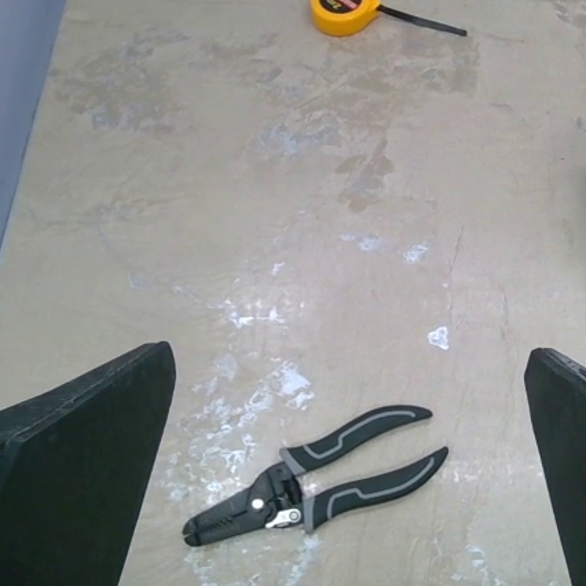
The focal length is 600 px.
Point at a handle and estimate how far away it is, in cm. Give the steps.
Pixel: (365, 493)
Edge pixels: (304, 516), (442, 463)
Apparent size = √((442 − 304)² + (516 − 463)²) = 148 px
Actual size ≈ 9.5 cm
Depth = focal length × actual size / apparent size = 600 × 9.5 / 148 = 38.5 cm
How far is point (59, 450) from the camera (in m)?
0.093
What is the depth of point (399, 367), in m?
0.429
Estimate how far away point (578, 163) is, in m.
0.502
